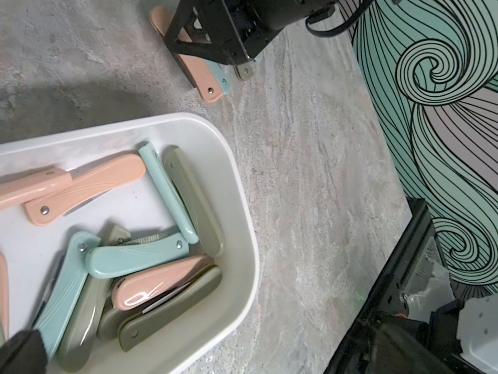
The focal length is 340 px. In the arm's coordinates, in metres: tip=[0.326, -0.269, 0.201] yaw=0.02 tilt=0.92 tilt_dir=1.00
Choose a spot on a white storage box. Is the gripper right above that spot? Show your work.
White storage box: pixel (232, 168)
Going straight down, the gripper lands at: (51, 285)
Gap right in the image ≈ 0.126 m
Gap up in the image ≈ 0.085 m
Image right, in the arm's axes = (cos(yaw), sin(yaw)) = (cos(0.02), sin(0.02)) = (1.000, 0.020)
Image up, in the arm's axes = (-sin(yaw), cos(yaw)) = (-0.020, 1.000)
Move = gap right × image right + gap up × image up = 0.126 × (1.000, 0.020) + 0.085 × (-0.020, 1.000) = (0.124, 0.088) m
Target = tip + move = (0.326, -0.269) + (0.124, 0.088) = (0.450, -0.181) m
Length of the move = √(0.124² + 0.088²) = 0.152 m
Lined up (within 0.02 m)? 0.152 ≥ 0.02, so no
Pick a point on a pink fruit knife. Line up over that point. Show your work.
Pink fruit knife: pixel (203, 80)
Going straight down, the gripper lands at: (51, 285)
Gap right in the image ≈ 0.126 m
Gap up in the image ≈ 0.179 m
Image right, in the arm's axes = (cos(yaw), sin(yaw)) = (cos(0.02), sin(0.02)) = (1.000, 0.020)
Image up, in the arm's axes = (-sin(yaw), cos(yaw)) = (-0.020, 1.000)
Move = gap right × image right + gap up × image up = 0.126 × (1.000, 0.020) + 0.179 × (-0.020, 1.000) = (0.122, 0.182) m
Target = tip + move = (0.326, -0.269) + (0.122, 0.182) = (0.448, -0.087) m
Length of the move = √(0.122² + 0.182²) = 0.219 m
Lined up already (within 0.02 m)? 0.219 ≥ 0.02, so no
